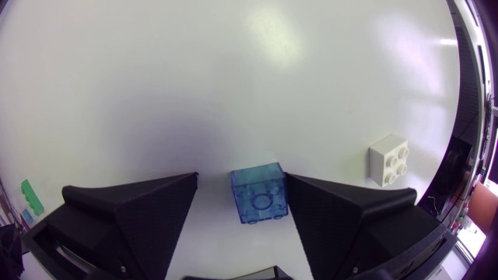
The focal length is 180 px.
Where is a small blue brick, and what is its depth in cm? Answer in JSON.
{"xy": [258, 182], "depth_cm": 10.3}
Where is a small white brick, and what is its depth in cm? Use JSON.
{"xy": [390, 151], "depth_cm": 9.5}
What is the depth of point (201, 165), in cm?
11.0
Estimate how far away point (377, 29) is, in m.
0.090
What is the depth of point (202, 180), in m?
0.113
